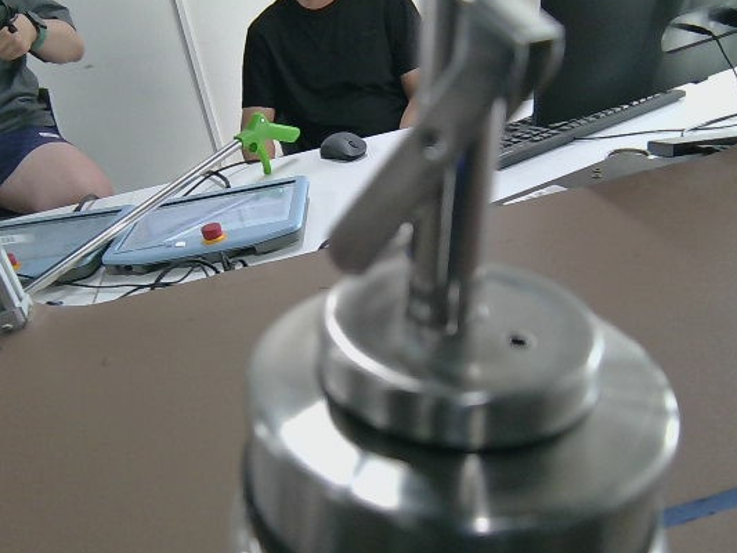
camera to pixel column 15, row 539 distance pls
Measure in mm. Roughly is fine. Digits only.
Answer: 377
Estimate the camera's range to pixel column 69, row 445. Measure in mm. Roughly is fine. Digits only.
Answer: 448
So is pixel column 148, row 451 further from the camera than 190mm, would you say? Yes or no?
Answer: yes
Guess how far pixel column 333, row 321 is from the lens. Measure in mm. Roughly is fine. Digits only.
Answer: 142
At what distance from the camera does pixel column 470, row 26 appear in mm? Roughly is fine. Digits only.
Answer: 118
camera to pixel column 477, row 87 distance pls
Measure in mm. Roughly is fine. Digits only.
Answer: 119
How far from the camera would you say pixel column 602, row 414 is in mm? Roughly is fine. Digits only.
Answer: 137
